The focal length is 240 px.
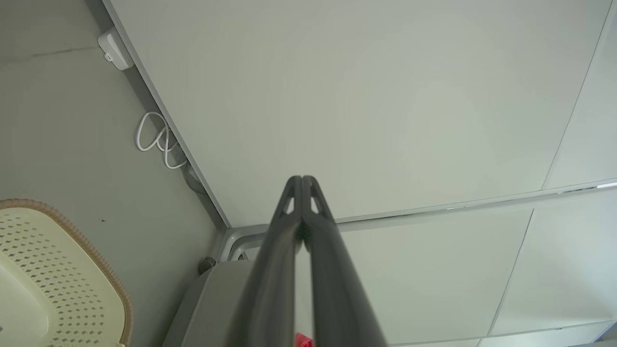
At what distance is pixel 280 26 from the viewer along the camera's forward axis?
566 mm

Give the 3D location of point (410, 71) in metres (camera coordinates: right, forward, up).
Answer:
(0.269, 0.610, 0.248)

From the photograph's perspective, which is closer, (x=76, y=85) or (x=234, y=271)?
(x=76, y=85)

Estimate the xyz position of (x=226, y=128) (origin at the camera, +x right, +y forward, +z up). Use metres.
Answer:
(-0.249, 0.716, 0.115)

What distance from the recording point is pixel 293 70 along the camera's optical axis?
0.621 m

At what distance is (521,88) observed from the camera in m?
0.615

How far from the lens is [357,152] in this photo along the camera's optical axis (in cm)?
74.9

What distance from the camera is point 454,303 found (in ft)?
3.845

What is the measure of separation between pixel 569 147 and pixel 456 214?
396 millimetres

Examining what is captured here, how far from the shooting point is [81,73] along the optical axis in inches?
20.61

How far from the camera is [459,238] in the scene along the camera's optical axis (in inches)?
36.25

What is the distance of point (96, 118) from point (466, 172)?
107.0 centimetres

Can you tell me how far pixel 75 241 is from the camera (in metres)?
0.330

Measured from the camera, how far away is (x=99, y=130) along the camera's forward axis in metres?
0.551

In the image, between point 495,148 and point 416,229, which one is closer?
point 495,148

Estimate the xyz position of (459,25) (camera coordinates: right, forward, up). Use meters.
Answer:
(0.361, 0.548, 0.336)

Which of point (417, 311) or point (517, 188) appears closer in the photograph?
point (517, 188)

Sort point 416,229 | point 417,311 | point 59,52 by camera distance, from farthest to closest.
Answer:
point 417,311 → point 416,229 → point 59,52

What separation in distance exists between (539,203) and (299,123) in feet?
2.896

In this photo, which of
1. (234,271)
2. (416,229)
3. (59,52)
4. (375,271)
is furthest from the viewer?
(375,271)

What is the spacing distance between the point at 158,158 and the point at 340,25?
2.137 feet

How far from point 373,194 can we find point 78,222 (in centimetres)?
80.5

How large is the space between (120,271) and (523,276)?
152.6cm
